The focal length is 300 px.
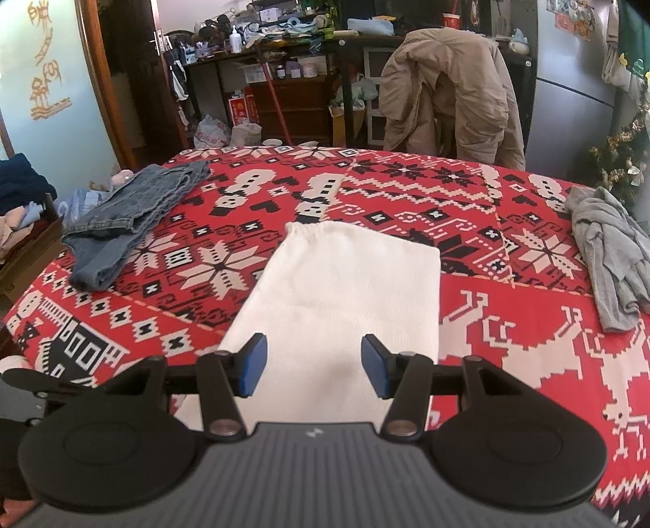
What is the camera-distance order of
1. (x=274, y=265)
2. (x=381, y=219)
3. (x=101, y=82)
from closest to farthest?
(x=274, y=265) < (x=381, y=219) < (x=101, y=82)

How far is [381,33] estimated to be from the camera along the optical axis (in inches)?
42.76

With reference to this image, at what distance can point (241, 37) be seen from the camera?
146.7 centimetres

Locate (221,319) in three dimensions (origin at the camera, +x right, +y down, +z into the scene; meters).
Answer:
(-0.084, 0.048, 0.264)

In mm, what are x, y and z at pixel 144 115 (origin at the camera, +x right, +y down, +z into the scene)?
(-1429, -1283, 2025)

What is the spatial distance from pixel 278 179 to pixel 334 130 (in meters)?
1.350

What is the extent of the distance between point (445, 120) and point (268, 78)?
3.513 feet

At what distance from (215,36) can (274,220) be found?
2.010 m

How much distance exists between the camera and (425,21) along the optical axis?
1.160m

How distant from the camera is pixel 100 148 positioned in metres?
1.330

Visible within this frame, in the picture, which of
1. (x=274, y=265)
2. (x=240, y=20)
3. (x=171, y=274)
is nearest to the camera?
(x=274, y=265)

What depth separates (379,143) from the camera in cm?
178.0

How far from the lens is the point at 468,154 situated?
91.6 centimetres

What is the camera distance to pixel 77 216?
105.0cm

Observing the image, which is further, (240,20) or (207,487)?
(240,20)

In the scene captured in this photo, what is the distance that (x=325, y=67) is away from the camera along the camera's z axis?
1452mm

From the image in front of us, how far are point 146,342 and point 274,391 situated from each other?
6.32 inches

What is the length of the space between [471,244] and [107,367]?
40.0cm

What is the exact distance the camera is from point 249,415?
0.142 metres

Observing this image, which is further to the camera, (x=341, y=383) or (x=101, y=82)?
(x=101, y=82)

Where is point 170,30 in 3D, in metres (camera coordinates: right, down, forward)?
(-1.130, -1.868, 1.628)

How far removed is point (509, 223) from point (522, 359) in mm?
202

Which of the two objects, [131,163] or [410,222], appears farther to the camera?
[131,163]
